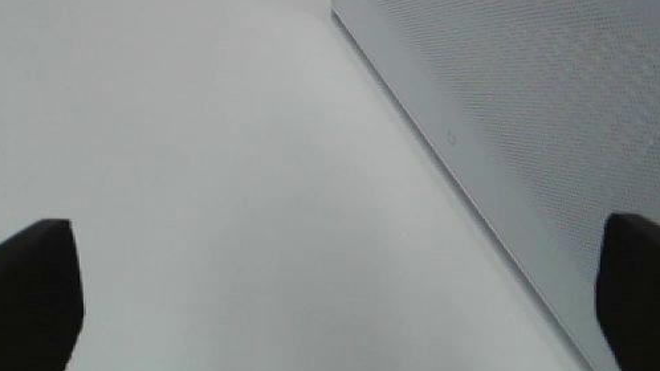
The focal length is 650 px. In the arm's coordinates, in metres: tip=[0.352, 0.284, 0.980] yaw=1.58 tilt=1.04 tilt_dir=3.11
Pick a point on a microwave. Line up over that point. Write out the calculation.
Microwave: pixel (545, 84)
Going straight down, the gripper lands: below the image
Error right in the image: about 0.114 m
Error up in the image: about 0.158 m
Image right, in the arm's axes = (cos(yaw), sin(yaw)) = (cos(1.58), sin(1.58)) = (-0.009, 1.000)
Image up, in the arm's axes = (-sin(yaw), cos(yaw)) = (-1.000, -0.009)
Move = error right * image right + error up * image up = 0.114 * (-0.009, 1.000) + 0.158 * (-1.000, -0.009) = (-0.159, 0.113) m
Target = tip + move = (0.352, 0.284) + (-0.159, 0.113) = (0.193, 0.397) m
Distance to move = sqrt((-0.159)^2 + 0.113^2) = 0.195 m
Already lined up (within 0.02 m)? 0.195 >= 0.02, so no
